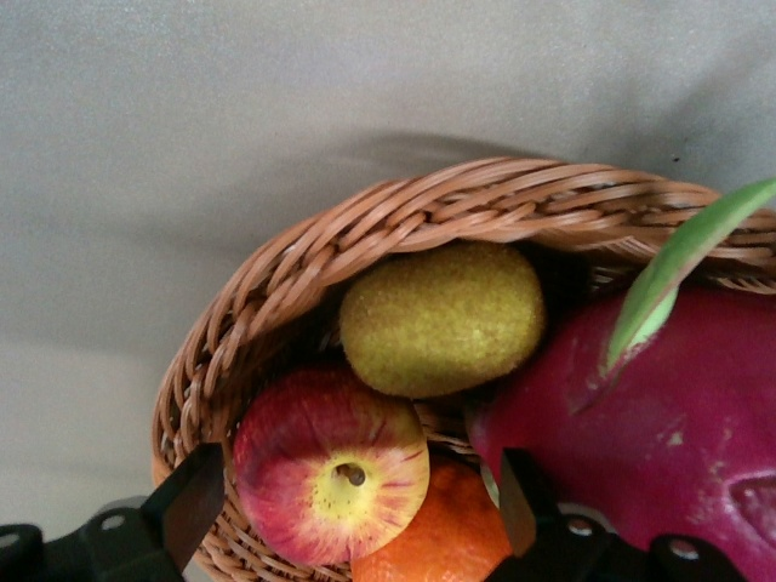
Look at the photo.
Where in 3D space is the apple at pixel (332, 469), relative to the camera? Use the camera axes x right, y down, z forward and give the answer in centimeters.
(-2.0, 5.7, 15.5)
